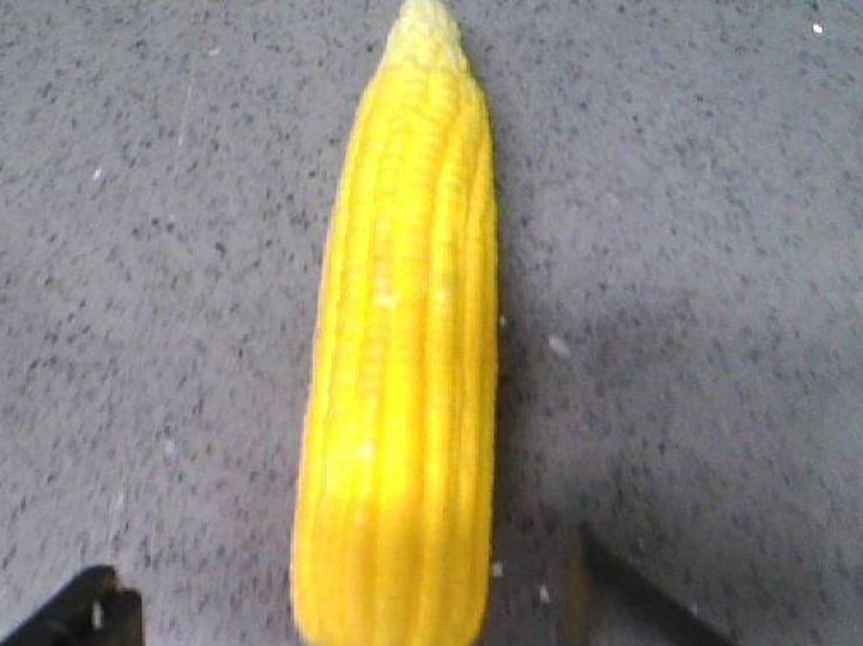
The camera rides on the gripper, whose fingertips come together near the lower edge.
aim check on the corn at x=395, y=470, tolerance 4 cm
yes
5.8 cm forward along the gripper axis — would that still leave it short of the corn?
yes
